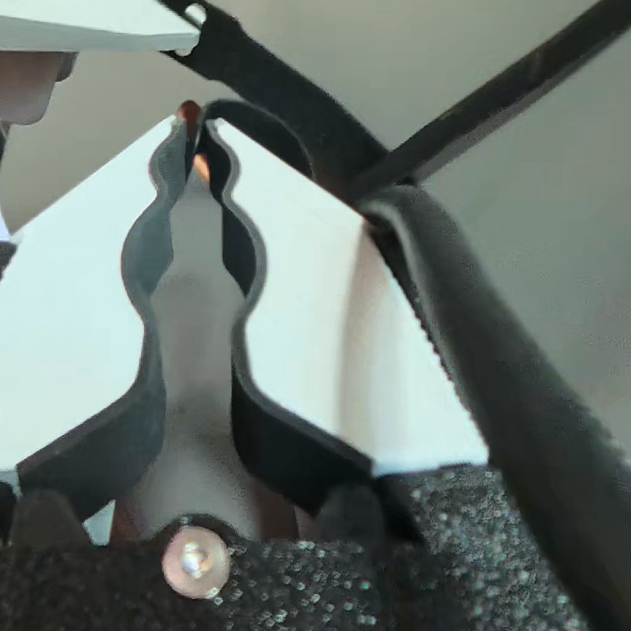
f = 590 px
Question: What depth does the camera see the spot at [240, 254] at, in cm? Number only.
Answer: 10.3

Question: The spot at [279, 463] from the spot at [59, 596], distance, in cm? Number only.
Answer: 3.1

Question: Quick one: depth of the spot at [575, 213], in cm? Number only.
Answer: 13.7

Question: the spot at [59, 596] further than 8.1cm from cam
(yes/no)
Answer: No.

